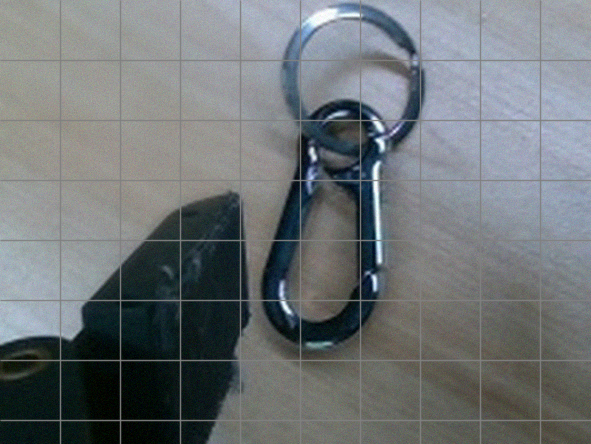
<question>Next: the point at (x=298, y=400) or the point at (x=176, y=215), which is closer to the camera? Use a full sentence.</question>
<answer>Depth-wise, of the point at (x=298, y=400) and the point at (x=176, y=215), the nearer is the point at (x=176, y=215).</answer>
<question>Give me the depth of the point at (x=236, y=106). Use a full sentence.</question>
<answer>From the viewpoint of this photo, the point at (x=236, y=106) is 13.2 cm away.</answer>
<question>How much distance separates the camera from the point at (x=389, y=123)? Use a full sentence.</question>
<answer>The point at (x=389, y=123) is at a depth of 12.7 cm.</answer>
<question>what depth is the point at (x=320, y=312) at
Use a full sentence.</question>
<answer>Relative to the camera, the point at (x=320, y=312) sits at a depth of 12.2 cm.</answer>
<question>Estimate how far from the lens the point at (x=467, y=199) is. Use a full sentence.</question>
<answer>The camera sees the point at (x=467, y=199) at a depth of 12.3 cm.</answer>
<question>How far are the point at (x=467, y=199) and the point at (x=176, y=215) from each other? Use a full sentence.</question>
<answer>A straight line from the point at (x=467, y=199) to the point at (x=176, y=215) would be 6.0 cm long.</answer>
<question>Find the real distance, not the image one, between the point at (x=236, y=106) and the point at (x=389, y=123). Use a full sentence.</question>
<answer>Measured point to point, the point at (x=236, y=106) and the point at (x=389, y=123) are 3.2 cm apart.</answer>
